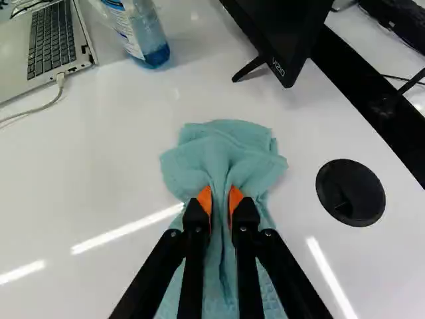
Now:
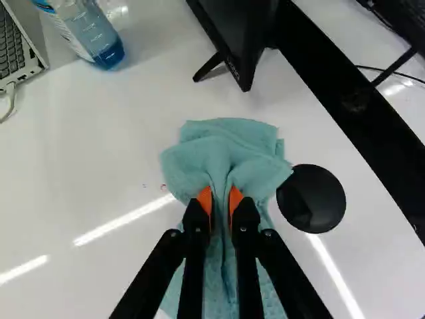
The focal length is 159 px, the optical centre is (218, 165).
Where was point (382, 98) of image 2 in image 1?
[410, 104]
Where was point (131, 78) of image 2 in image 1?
[175, 77]
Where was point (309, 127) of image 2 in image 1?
[343, 126]
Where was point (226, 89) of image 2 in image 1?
[261, 90]
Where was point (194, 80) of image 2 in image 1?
[233, 81]
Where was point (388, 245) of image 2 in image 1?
out of view
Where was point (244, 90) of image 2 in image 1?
[286, 87]
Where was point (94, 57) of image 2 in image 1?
[145, 55]
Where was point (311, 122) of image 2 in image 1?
[344, 122]
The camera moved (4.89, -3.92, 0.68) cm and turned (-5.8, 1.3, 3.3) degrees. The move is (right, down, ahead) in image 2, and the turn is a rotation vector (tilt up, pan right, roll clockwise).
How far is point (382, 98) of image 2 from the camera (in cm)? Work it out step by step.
Same point in image 1: (410, 104)
Lens distortion: too large to triangulate
Estimated depth ≈ 23.4 cm
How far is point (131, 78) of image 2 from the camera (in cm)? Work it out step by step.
Same point in image 1: (175, 77)
Lens distortion: small
Without the rotation = (175, 77) rotated by (5.8, -1.3, -3.3) degrees = (162, 57)
Parallax in x = 162 - 131 = 31 px
Pixels from centre = 162 - 218 = -56 px
Depth = (focal length × move right - pixels from centre × move ahead) / parallax = (159 × 4.89 - (-56) × 0.68) / 31 = (777.51 - (-38.08)) / 31 = 815.59 / 31 = 26.3 cm
